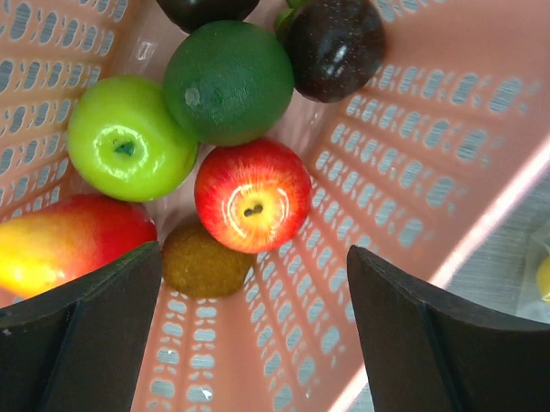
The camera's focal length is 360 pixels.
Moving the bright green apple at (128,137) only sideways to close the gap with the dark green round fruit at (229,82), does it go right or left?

right

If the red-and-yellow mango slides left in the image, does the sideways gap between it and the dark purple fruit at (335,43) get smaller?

no

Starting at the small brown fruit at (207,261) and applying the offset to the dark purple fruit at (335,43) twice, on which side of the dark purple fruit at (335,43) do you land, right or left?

right

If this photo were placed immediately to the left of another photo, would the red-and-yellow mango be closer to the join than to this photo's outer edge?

no

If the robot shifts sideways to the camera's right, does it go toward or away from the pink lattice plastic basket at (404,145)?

toward

